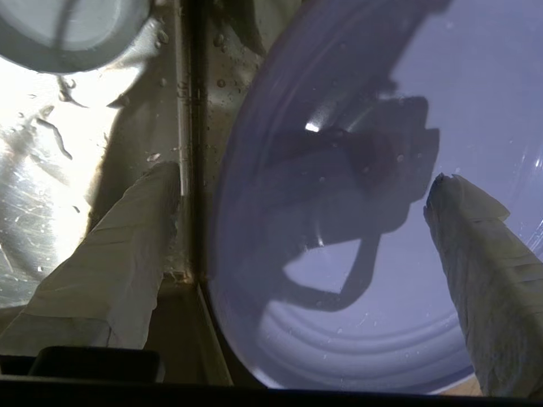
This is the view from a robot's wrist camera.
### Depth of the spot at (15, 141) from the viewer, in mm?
298 millimetres.

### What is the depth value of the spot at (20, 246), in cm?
33.5 centimetres.

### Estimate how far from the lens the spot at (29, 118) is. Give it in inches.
11.6 inches.

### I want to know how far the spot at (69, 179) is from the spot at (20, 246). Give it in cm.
8.2 centimetres.

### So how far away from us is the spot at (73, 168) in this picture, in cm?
32.3 centimetres.

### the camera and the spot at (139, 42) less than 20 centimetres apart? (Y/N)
N.

